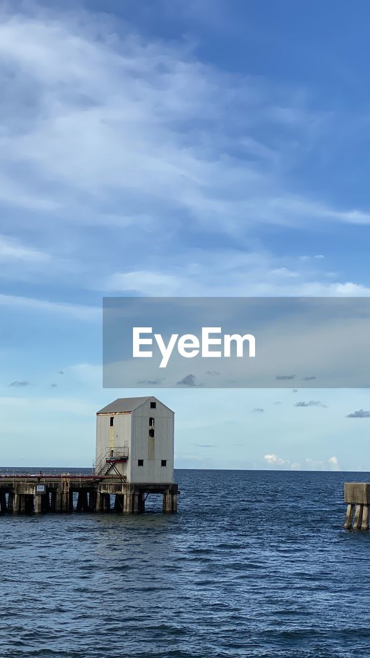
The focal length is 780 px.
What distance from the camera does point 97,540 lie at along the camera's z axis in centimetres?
5638

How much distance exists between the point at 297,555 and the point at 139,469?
86.1ft

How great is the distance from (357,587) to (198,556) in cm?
1337

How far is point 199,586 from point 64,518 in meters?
40.0

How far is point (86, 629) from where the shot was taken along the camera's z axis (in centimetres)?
2721

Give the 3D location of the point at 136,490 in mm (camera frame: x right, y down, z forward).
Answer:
(-4816, 16110, 76717)

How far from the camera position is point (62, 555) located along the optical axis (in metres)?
48.2

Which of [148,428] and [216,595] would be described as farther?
[148,428]

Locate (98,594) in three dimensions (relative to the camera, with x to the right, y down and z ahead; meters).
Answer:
(-3.85, 11.84, 34.23)

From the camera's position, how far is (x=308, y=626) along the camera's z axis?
2904 centimetres

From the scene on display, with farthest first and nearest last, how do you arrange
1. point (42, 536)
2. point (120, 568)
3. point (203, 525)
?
point (203, 525) → point (42, 536) → point (120, 568)

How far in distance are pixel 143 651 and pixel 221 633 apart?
390cm

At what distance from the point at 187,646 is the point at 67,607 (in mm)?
7315

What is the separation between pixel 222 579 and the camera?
40.6 m

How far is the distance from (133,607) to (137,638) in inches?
206

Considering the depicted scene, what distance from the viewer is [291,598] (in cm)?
3496

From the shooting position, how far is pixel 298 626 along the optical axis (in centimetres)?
2892

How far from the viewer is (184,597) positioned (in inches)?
1365

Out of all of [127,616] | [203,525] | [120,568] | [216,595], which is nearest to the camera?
[127,616]

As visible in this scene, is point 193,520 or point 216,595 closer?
point 216,595

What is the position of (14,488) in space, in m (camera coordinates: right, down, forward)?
(-17.50, 16.45, 79.07)

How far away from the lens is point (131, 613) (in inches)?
1194

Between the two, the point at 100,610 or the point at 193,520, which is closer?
the point at 100,610
